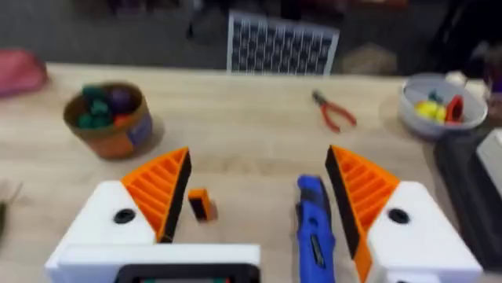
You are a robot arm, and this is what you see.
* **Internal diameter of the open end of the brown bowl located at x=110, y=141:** 12 cm
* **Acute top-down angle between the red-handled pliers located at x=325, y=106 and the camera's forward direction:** 23 deg
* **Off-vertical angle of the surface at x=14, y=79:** 19 deg
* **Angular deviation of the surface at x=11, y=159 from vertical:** 90 deg
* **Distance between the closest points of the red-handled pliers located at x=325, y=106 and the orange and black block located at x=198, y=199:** 30 cm
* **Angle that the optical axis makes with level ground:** 49 deg
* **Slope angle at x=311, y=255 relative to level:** 22 deg
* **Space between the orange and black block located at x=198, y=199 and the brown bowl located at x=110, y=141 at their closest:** 18 cm
